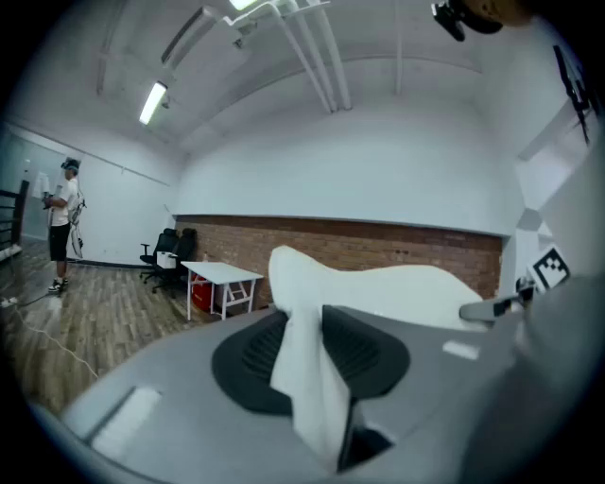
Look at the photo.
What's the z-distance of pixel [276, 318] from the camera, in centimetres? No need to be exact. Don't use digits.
Nine centimetres.
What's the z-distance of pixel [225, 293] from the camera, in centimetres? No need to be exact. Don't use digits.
One hundred fourteen centimetres.
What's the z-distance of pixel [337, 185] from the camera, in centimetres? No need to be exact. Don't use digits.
One hundred twenty-one centimetres.
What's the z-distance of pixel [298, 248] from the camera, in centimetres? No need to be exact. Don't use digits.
One hundred forty-six centimetres.
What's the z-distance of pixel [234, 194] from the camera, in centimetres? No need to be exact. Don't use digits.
One hundred seventy-five centimetres.
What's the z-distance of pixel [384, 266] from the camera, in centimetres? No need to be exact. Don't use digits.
One hundred twelve centimetres.
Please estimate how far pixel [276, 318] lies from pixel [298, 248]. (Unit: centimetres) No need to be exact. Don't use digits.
One hundred thirty-seven centimetres.
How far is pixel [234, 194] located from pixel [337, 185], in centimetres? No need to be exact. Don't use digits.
One hundred thirty-four centimetres.
